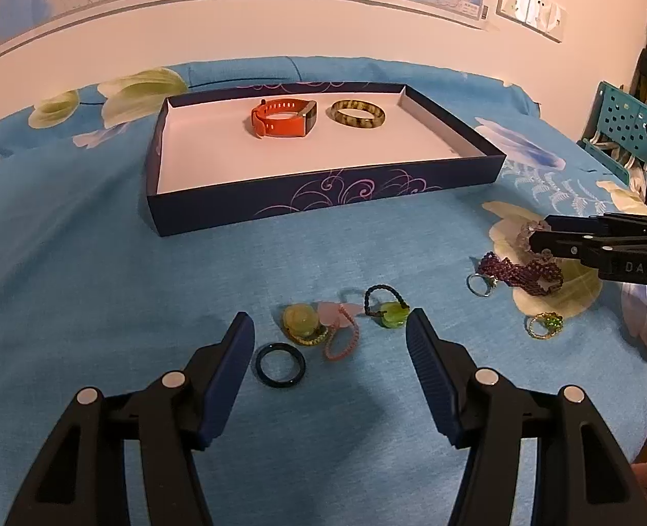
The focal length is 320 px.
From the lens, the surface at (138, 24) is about 25.7 centimetres away.
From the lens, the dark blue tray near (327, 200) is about 21.3 centimetres away.
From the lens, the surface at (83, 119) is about 28.9 centimetres away.
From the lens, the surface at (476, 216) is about 23.0 centimetres away.
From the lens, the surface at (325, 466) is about 10.9 centimetres away.
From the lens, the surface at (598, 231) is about 16.3 centimetres away.
